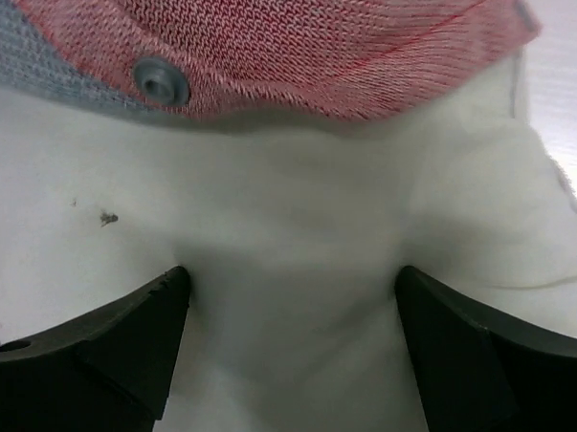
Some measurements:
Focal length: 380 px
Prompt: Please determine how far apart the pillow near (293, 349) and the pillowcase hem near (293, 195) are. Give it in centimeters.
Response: I get 5.7 cm.

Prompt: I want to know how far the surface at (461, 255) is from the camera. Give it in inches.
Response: Around 5.5 in.

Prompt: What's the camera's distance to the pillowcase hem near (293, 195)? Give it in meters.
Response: Its depth is about 0.138 m.

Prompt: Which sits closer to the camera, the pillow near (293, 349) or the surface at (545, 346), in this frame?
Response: The surface at (545, 346) sits closer.

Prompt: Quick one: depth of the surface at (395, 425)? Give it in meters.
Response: I'd estimate 0.138 m.

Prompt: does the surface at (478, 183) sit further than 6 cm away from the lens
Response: Yes.

